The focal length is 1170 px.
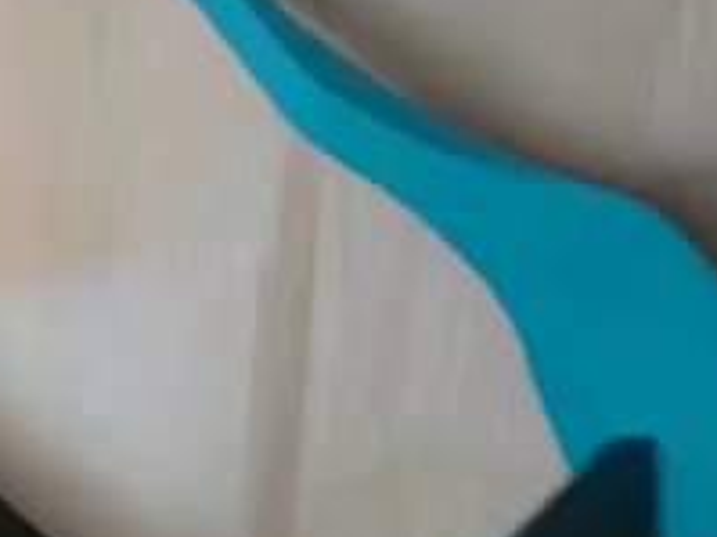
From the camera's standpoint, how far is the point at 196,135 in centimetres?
17.9

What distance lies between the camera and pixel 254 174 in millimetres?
172

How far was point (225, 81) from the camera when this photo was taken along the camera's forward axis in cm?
16.9

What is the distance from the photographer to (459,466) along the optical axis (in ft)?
0.52

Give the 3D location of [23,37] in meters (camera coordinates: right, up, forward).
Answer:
(-0.053, 0.038, 0.207)

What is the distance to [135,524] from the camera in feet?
0.79

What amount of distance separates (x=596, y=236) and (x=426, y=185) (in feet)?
0.07

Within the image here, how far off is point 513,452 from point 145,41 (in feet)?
0.27

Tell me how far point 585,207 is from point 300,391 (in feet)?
0.24

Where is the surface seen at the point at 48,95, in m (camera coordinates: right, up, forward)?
(-0.049, 0.028, 0.207)

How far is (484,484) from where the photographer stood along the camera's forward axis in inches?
6.09

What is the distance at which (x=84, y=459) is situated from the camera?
247 millimetres

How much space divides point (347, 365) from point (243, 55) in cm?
4.5

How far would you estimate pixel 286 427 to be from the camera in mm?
189

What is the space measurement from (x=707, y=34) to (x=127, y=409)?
0.480 ft

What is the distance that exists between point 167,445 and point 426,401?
7.6 centimetres

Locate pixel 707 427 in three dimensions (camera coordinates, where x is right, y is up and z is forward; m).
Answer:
(0.035, -0.016, 0.115)

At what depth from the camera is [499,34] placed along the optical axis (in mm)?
130
